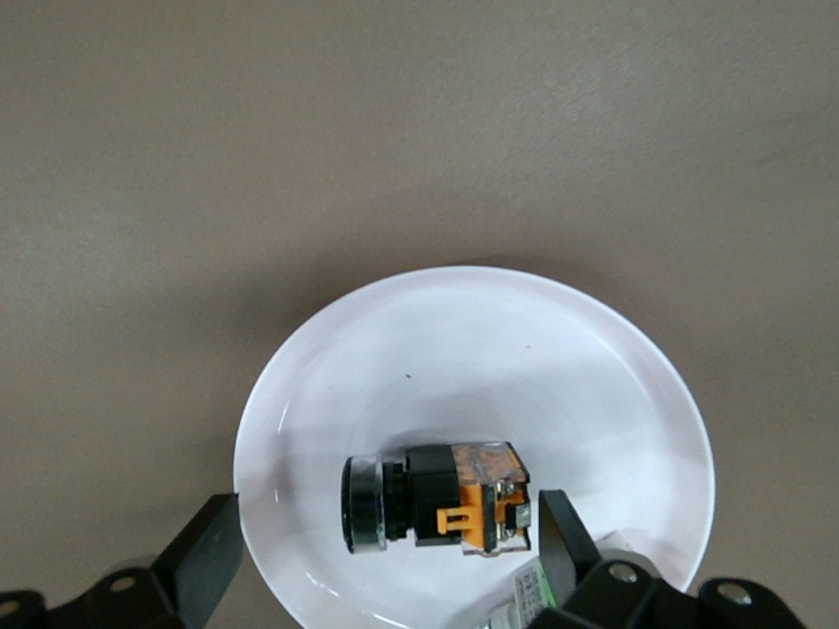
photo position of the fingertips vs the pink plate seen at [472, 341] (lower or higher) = lower
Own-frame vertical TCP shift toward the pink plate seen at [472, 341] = up
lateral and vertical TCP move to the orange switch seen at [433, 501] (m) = 0.015 to the right / 0.007 down
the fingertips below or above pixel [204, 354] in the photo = below
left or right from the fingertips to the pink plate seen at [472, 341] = right
